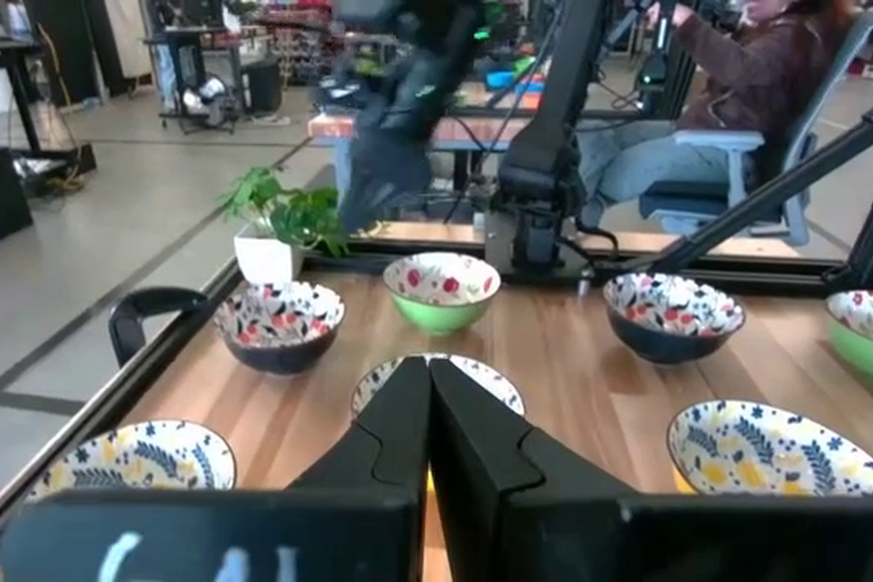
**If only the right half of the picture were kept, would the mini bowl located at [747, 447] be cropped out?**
No.

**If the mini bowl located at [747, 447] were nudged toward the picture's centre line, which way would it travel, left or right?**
Left.

